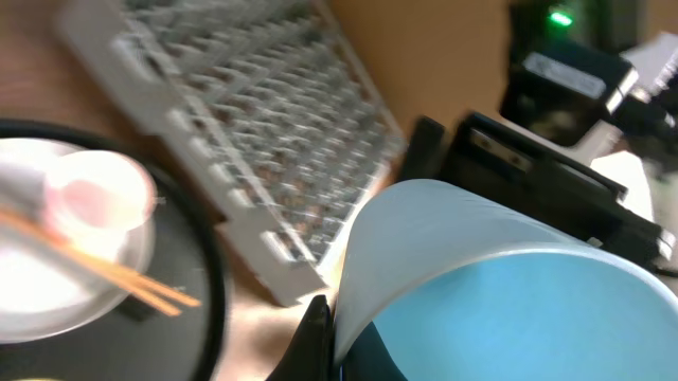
extra depth of the surface at 226,357 over the surface at 67,301 (cm)	10.5
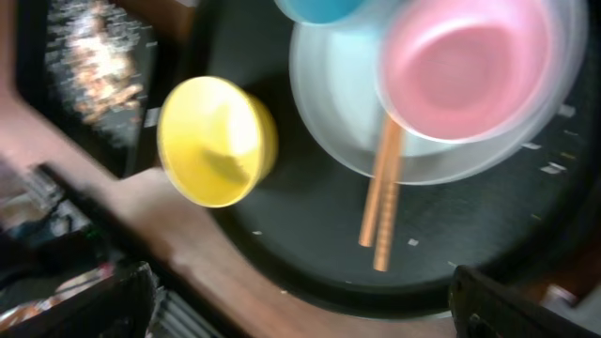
extra depth of the surface at 74,288 over the surface at 173,19 (cm)	8.8
